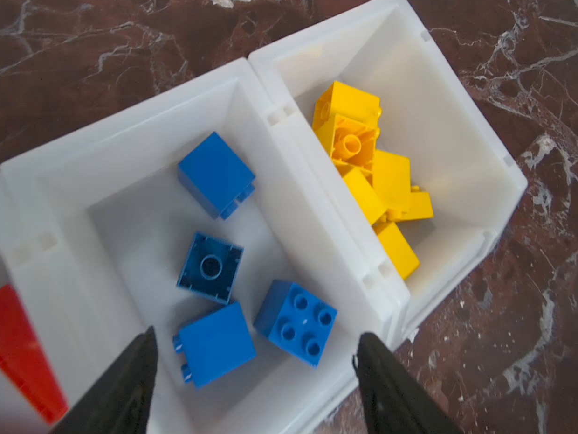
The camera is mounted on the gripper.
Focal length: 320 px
- If a plate must go to the right of both the yellow brick near (399, 251) and the blue lego near (293, 319) in the image, which one must it go beside, the yellow brick near (399, 251) or the blue lego near (293, 319)?
a) the blue lego
b) the yellow brick
- b
- If the image is given a quarter turn clockwise, would the blue brick near (213, 341) end up below or above the yellow brick near (399, 251)?
a) above
b) below
- a
- If the picture loses rows of pixels from its top, does the yellow brick near (399, 251) outlast the blue lego near (293, 319)?
a) yes
b) no
- b
